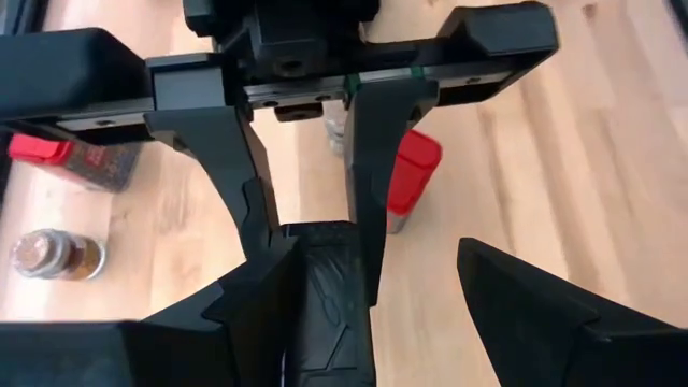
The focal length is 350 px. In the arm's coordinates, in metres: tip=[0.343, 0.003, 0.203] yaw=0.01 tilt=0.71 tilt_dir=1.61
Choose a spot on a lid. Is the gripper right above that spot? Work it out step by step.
Lid: pixel (32, 149)
Going straight down, the gripper lands at: (377, 262)
Gap right in the image ≈ -0.260 m
Gap up in the image ≈ 0.111 m
Image right, in the arm's axes = (cos(yaw), sin(yaw)) = (cos(0.01), sin(0.01)) = (1.000, 0.010)
Image up, in the arm's axes = (-sin(yaw), cos(yaw)) = (-0.010, 1.000)
Move = gap right × image right + gap up × image up = -0.260 × (1.000, 0.010) + 0.111 × (-0.010, 1.000) = (-0.261, 0.108) m
New position = tip + move = (0.343, 0.003) + (-0.261, 0.108) = (0.082, 0.111) m
Length of the move = √((-0.261)² + 0.108²) = 0.282 m
Lined up (within 0.02 m)? 0.282 ≥ 0.02, so no
